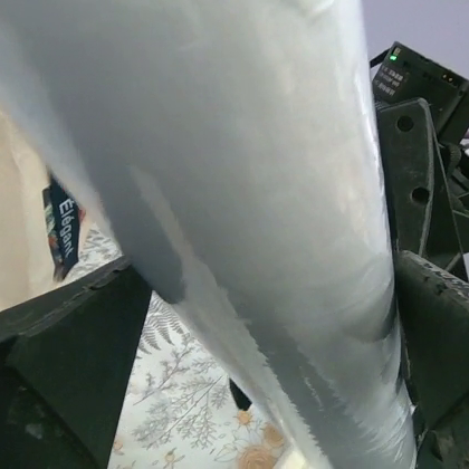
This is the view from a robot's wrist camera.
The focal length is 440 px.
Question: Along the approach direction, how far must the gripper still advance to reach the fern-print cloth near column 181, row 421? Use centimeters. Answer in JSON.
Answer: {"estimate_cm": 3.9}

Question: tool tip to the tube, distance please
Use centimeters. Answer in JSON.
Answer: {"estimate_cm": 8.8}

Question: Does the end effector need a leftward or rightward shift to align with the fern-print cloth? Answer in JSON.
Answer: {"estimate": "left"}

